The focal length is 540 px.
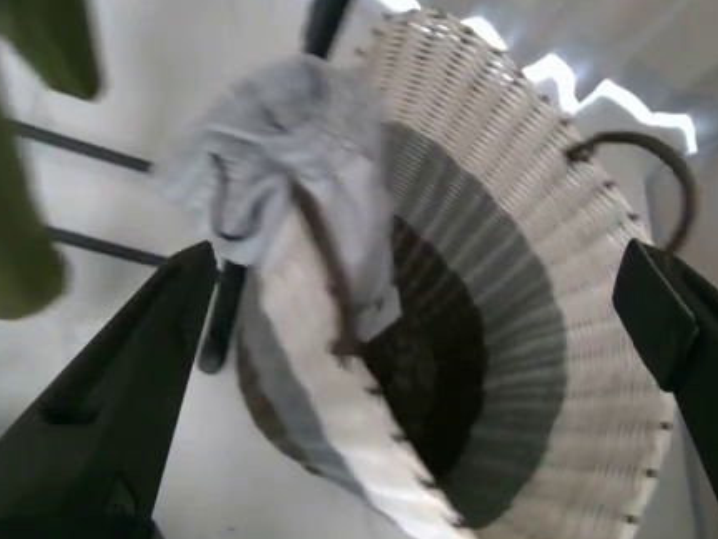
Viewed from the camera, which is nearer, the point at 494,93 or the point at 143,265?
the point at 494,93

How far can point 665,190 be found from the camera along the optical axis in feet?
4.021

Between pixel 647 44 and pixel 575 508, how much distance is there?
106.5 cm

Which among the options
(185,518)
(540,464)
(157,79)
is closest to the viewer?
(540,464)

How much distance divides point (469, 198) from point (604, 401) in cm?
28.8

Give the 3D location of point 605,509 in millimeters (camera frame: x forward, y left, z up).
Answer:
(431, -203, -198)

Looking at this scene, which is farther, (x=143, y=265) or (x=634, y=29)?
(x=634, y=29)

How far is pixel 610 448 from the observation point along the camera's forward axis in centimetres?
47.2

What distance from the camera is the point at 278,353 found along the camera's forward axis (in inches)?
20.91

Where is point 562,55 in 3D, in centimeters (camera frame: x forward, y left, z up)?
(121.5, -46.8, 49.1)

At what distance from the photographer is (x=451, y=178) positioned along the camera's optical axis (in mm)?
675

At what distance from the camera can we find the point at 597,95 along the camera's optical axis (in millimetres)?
1286

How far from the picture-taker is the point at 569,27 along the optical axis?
3.752 ft

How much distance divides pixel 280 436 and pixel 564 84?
41.30 inches

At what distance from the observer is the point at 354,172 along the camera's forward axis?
1.247 feet

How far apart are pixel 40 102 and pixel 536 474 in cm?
83.4

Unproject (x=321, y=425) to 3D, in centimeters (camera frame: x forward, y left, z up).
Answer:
(50.1, 3.4, -14.4)

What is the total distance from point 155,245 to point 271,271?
40.0cm

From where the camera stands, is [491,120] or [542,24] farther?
[542,24]

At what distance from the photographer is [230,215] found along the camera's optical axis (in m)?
0.428

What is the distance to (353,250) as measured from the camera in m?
0.398

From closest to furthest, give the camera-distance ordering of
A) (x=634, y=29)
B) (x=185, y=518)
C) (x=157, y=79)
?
(x=185, y=518), (x=157, y=79), (x=634, y=29)

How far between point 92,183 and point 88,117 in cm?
11.1
